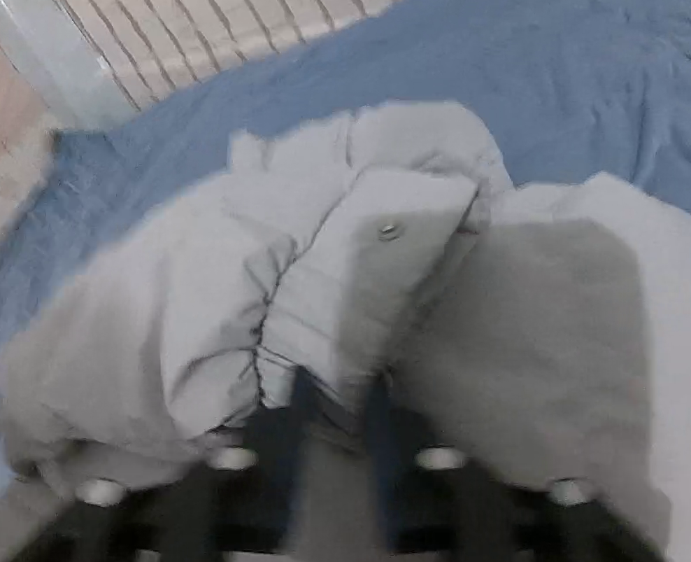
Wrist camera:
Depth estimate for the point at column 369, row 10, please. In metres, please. 0.837 m
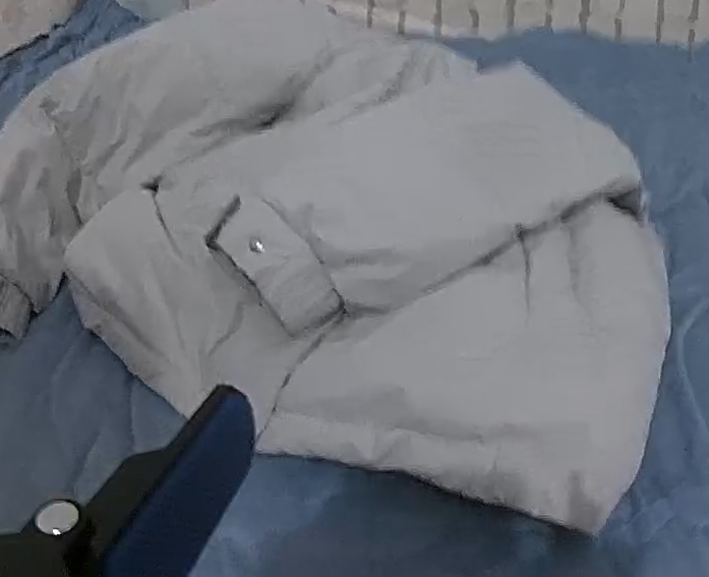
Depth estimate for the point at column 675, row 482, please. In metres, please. 0.341 m
